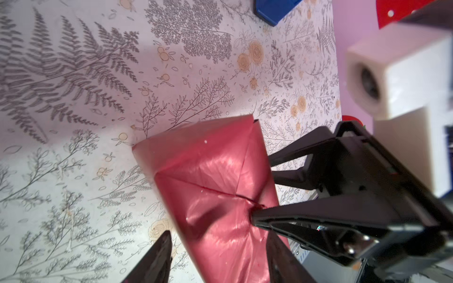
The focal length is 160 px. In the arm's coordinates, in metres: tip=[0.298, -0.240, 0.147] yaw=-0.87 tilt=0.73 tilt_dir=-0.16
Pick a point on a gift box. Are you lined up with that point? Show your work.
Gift box: at (205, 161)
Going straight down, the gripper lands at: (208, 231)
Gap right in the picture: about -0.004 m
Gap up in the picture: about 0.043 m
Picture right, in the arm's axes = (cos(yaw), sin(yaw)) = (cos(-0.87), sin(-0.87)) = (0.645, -0.764)
Picture up, in the arm's axes = (-sin(yaw), cos(yaw)) = (0.764, 0.645)
Move = gap right * picture right + gap up * picture up = -0.004 * (0.645, -0.764) + 0.043 * (0.764, 0.645) = (0.030, 0.031) m
Goal = tip + move = (0.298, -0.240) + (0.030, 0.031) = (0.328, -0.209) m
Distance to move = sqrt(0.030^2 + 0.031^2) = 0.043 m
Lined up (within 0.02 m)? 0.043 >= 0.02, so no
